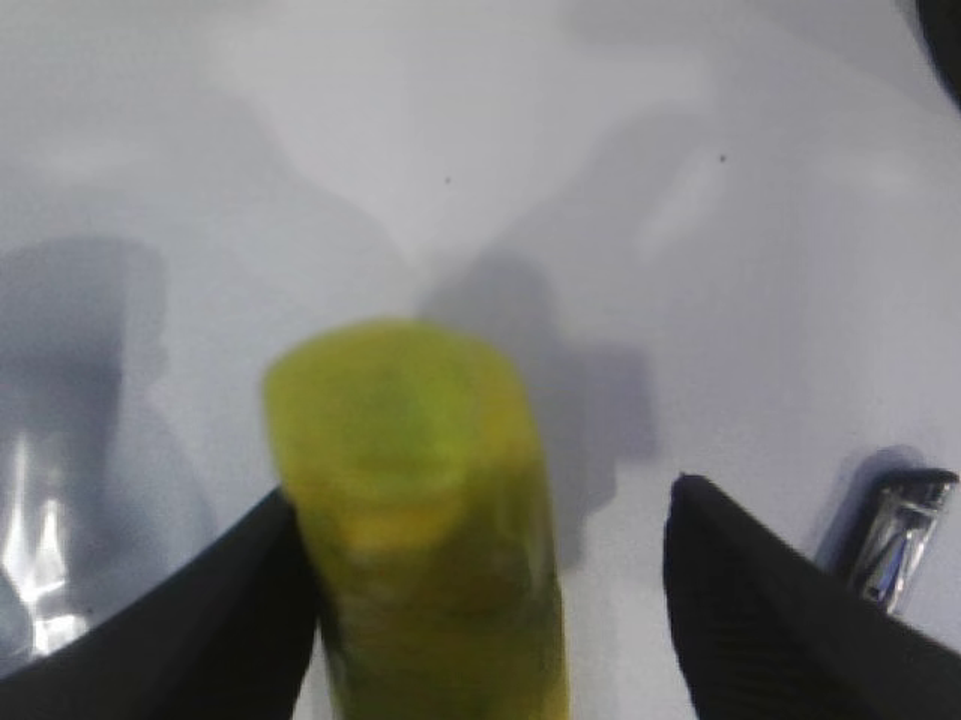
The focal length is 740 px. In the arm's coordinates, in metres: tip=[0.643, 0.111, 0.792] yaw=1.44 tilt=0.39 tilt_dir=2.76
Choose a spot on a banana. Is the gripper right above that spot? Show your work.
Banana: pixel (421, 510)
Spot straight below the gripper: (494, 529)
Offset right in the picture ≈ -0.012 m
Offset up in the picture ≈ 0.007 m
Picture right, in the arm's axes = (cos(yaw), sin(yaw)) = (cos(1.44), sin(1.44)) = (0.130, 0.991)
Picture up, in the arm's axes = (-sin(yaw), cos(yaw)) = (-0.991, 0.130)
Move = offset right × picture right + offset up × picture up = -0.012 × (0.130, 0.991) + 0.007 × (-0.991, 0.130) = (-0.008, -0.011) m
Goal = tip + move = (0.643, 0.111) + (-0.008, -0.011) = (0.635, 0.100) m
Distance to move = √((-0.008)² + (-0.011)²) = 0.014 m
Lined up (within 0.02 m)? 0.014 < 0.02, so yes
